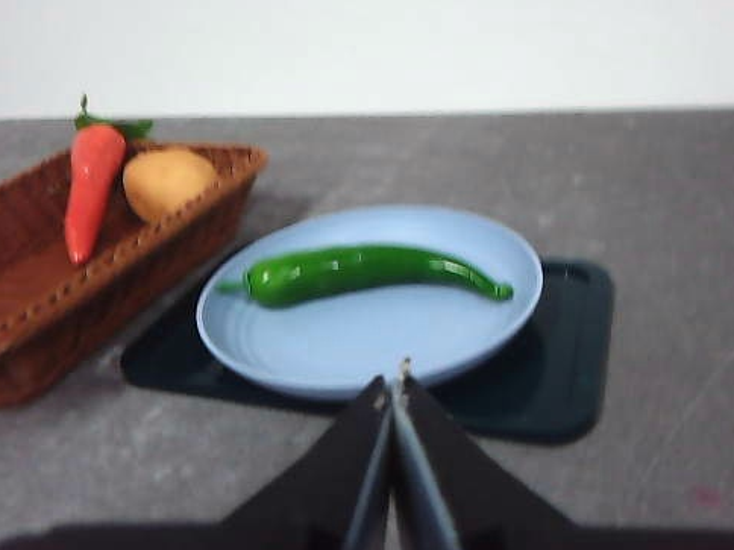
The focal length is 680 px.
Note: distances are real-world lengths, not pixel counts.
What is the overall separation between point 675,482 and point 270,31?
67.6 cm

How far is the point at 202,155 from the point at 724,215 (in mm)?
394

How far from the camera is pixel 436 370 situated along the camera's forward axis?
32.3cm

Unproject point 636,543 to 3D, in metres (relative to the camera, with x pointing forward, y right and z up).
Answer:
(0.056, 0.022, -0.022)

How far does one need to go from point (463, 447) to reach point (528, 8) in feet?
2.229

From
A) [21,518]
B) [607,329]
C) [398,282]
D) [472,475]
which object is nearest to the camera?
[472,475]

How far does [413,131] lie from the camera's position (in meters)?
0.739

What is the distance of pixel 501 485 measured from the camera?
8.9cm

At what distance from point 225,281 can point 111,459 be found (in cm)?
12.6

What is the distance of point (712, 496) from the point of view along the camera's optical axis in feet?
0.903

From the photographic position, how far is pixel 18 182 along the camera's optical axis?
1.731 feet

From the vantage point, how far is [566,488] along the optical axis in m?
0.289

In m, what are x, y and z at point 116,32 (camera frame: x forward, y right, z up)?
(0.863, -0.312, 0.303)

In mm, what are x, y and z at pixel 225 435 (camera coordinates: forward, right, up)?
(347, -71, -80)

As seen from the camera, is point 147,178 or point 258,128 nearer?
point 147,178

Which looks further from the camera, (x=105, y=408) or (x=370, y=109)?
(x=370, y=109)

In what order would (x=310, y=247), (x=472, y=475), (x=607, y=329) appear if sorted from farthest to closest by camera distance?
(x=310, y=247) → (x=607, y=329) → (x=472, y=475)

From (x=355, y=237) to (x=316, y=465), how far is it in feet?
1.276

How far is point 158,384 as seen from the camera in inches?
15.22

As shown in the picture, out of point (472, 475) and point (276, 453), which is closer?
point (472, 475)

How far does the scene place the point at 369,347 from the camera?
385 millimetres

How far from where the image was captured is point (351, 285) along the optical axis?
0.429 m

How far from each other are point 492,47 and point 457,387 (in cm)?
48.8
